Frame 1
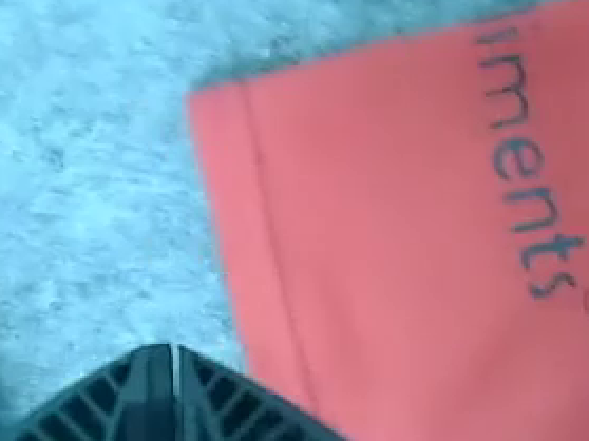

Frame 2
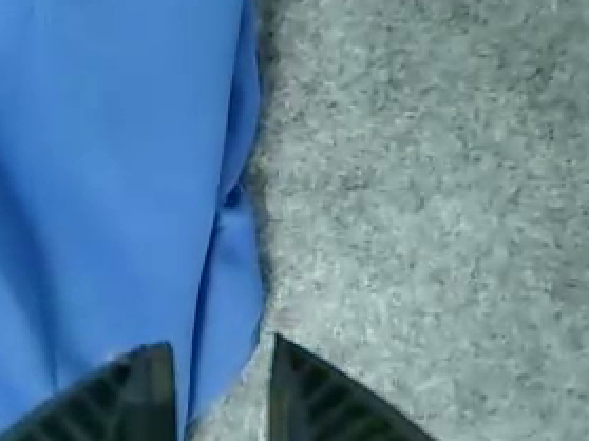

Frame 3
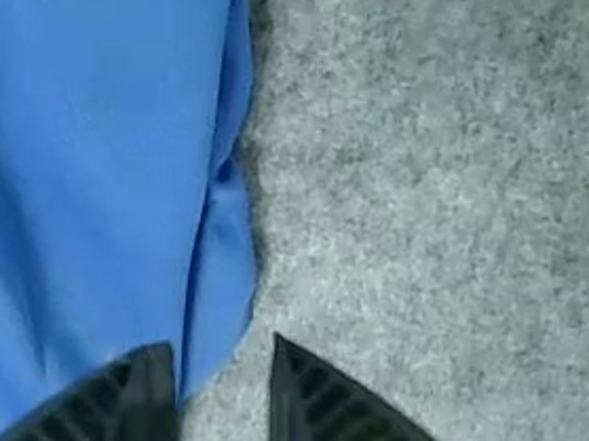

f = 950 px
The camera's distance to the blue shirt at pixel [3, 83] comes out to 17.4 cm.
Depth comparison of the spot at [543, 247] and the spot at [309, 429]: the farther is the spot at [543, 247].
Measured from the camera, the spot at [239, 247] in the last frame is 22.1 cm away.
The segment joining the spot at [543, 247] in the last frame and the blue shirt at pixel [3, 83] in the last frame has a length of 13.6 cm.
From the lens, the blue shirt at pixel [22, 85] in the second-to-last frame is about 17.9 cm away.
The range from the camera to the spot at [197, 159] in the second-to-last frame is 20.0 cm.
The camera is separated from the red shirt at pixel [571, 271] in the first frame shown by 26.5 cm.
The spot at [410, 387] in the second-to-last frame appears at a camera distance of 24.8 cm.
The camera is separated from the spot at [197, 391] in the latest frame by 24.0 cm.
